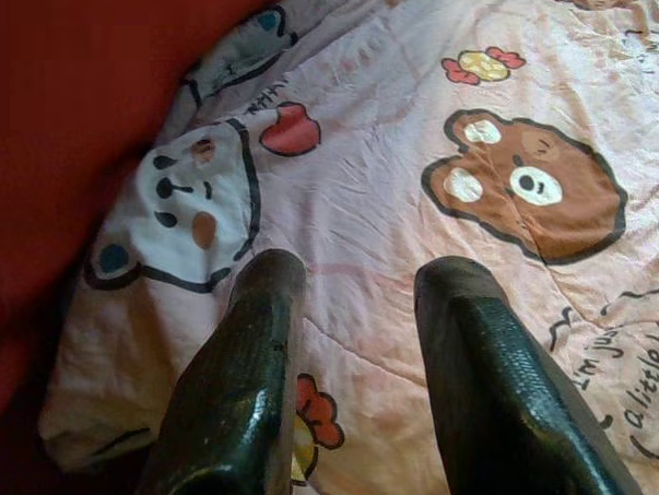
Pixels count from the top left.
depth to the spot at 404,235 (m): 0.413
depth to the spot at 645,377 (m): 0.329
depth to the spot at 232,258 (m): 0.387
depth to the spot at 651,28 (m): 0.670
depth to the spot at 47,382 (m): 0.373
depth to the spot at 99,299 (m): 0.367
